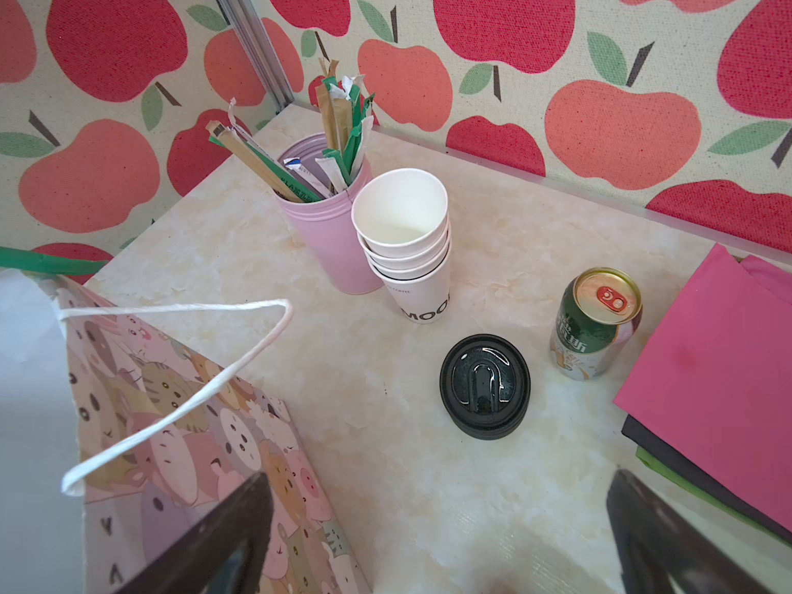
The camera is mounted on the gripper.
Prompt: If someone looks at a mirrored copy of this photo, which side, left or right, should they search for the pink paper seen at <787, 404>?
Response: left

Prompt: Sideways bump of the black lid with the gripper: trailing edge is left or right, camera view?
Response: left

